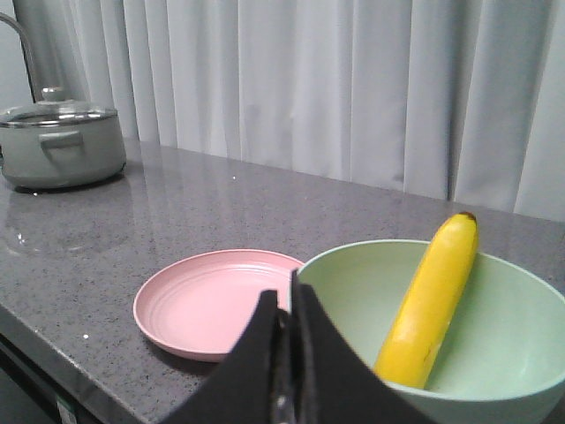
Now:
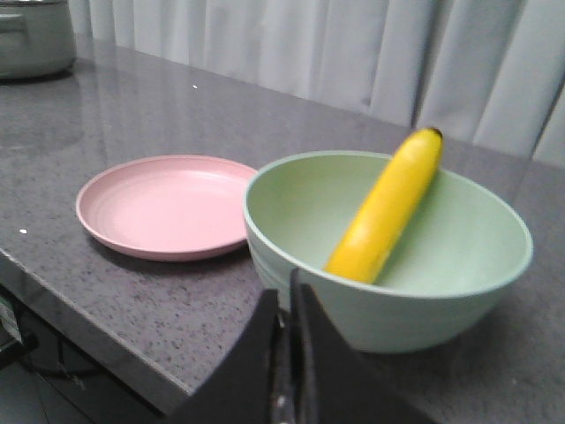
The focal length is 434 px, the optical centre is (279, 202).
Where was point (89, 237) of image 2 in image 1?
[145, 339]
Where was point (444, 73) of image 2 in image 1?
[473, 147]
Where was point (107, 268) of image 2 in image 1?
[163, 372]
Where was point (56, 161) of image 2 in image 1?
[112, 263]
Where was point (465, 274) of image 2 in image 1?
[522, 361]
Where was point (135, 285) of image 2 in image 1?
[190, 389]
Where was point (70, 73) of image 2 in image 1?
[121, 176]
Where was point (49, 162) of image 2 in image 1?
[106, 264]
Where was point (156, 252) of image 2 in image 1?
[209, 353]
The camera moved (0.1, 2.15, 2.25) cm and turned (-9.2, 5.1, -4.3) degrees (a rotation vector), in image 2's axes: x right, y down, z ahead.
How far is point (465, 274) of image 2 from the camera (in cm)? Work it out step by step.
In image 1: (522, 361)
Lens distortion: small
With the camera's turn undone = (522, 361) rotated by (9.2, -5.1, 4.3) degrees = (455, 295)
Disparity in y = 295 - 274 = 21 px
Pixels from centre = 295 - 202 = 93 px
Depth = (focal length * move down - pixels from centre * move ahead) / disparity = (434 * 2.15 - 93 * 2.25) / 21 = (933.1 - 209.25) / 21 = 723.85 / 21 = 34.5 cm
